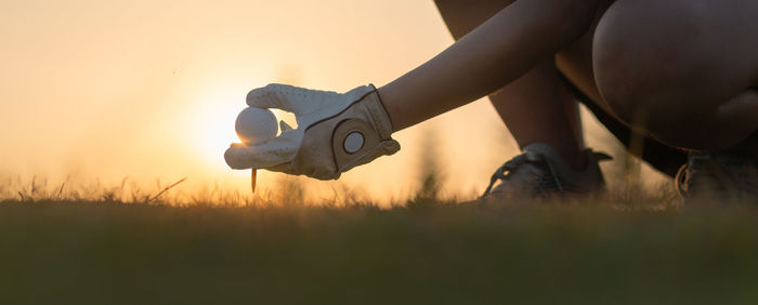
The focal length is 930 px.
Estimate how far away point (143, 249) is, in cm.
66.4
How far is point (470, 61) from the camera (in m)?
0.96
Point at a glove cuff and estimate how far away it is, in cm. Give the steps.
Pixel: (378, 114)
Edge pixels: (370, 84), (388, 138)
Size in pixels = √((388 - 370)² + (138 - 84)²) = 57 px
Physical size ≈ 5.9 cm
Distance from the camera = focal length · physical size / size in pixels = 930 · 5.9 / 57 = 96.3 cm
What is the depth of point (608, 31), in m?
0.96
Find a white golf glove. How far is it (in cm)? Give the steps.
Pixel: (317, 132)
Edge pixels: (226, 149), (391, 123)
Size in pixels = √((391 - 226)² + (149 - 123)²) = 167 px
Physical size ≈ 17.3 cm
Distance from the camera = focal length · physical size / size in pixels = 930 · 17.3 / 167 = 96.3 cm
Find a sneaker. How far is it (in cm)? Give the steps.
Pixel: (545, 174)
Edge pixels: (491, 178), (611, 158)
Size in pixels = √((611 - 491)² + (178 - 158)²) = 122 px
Physical size ≈ 15.4 cm
Distance from the camera = focal length · physical size / size in pixels = 930 · 15.4 / 122 = 117.4 cm
